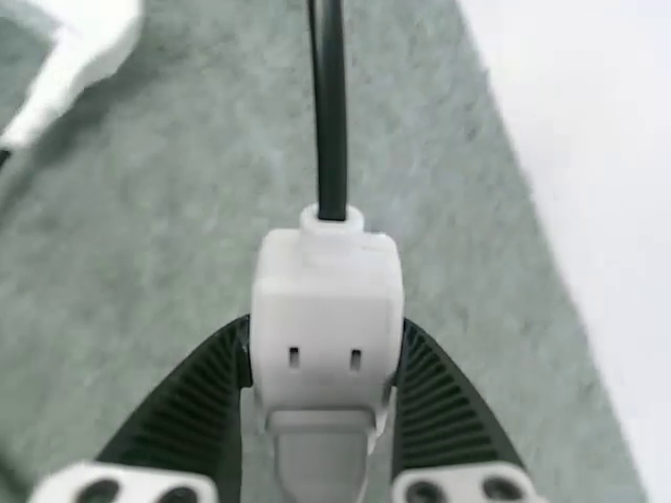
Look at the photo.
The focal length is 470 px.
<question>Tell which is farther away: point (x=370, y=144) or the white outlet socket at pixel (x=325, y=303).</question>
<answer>point (x=370, y=144)</answer>
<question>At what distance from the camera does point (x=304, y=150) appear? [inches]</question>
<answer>around 9 inches</answer>
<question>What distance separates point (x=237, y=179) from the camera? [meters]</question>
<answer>around 0.21 meters</answer>
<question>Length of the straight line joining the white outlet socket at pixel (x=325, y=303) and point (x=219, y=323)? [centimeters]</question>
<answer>around 10 centimeters</answer>
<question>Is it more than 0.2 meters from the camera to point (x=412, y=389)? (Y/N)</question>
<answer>N</answer>
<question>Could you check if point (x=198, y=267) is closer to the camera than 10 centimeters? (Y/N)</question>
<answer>N</answer>
